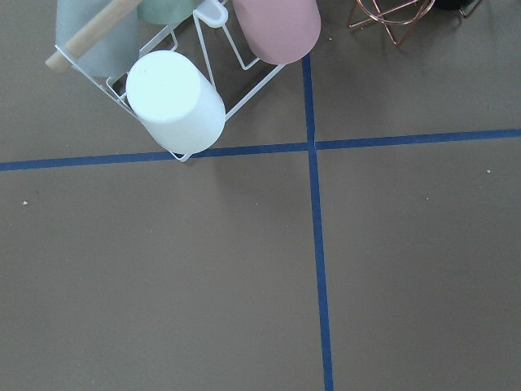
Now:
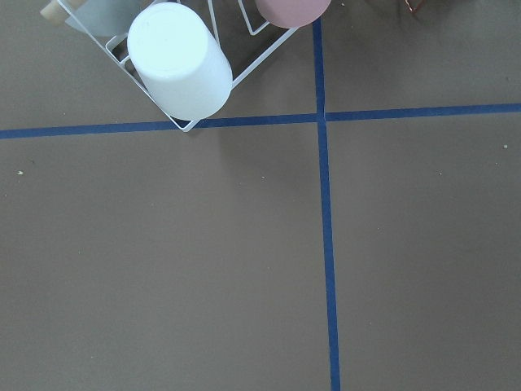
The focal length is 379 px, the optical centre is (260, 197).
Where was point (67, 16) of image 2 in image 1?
[70, 65]
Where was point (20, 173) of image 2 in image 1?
[25, 203]
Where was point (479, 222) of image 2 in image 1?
[465, 245]
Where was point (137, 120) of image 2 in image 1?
[136, 151]
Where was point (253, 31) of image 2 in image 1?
[245, 66]
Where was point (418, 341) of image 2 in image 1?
[410, 362]
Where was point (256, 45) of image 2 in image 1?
[248, 78]
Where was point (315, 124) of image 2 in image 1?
[306, 152]
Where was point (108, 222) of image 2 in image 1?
[109, 249]
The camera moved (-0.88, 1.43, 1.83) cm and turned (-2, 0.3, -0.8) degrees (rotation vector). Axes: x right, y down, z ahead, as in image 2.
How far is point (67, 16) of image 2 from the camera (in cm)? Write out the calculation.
In image 1: (70, 65)
Lens distortion: small
Corrected for the turn = (70, 65) rotated by (2, -0.3, 0.8) degrees = (67, 47)
Parallax in y = 47 − 16 = 31 px
Pixels from centre = 47 − 197 = -150 px
Depth = (focal length × move down − pixels from centre × move ahead) / parallax = (379 × 1.43 − (-150) × 1.83) / 31 = (541.97 − (-274.5)) / 31 = 816.47 / 31 = 26.3 cm
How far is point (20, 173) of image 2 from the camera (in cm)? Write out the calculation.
In image 1: (25, 203)
Lens distortion: small
Corrected for the turn = (25, 203) rotated by (2, -0.3, 0.8) degrees = (22, 186)
Parallax in y = 186 − 173 = 13 px
Pixels from centre = 186 − 197 = -11 px
Depth = (focal length × move down − pixels from centre × move ahead) / parallax = (379 × 1.43 − (-11) × 1.83) / 13 = (541.97 − (-20.13)) / 13 = 562.1 / 13 = 43.2 cm
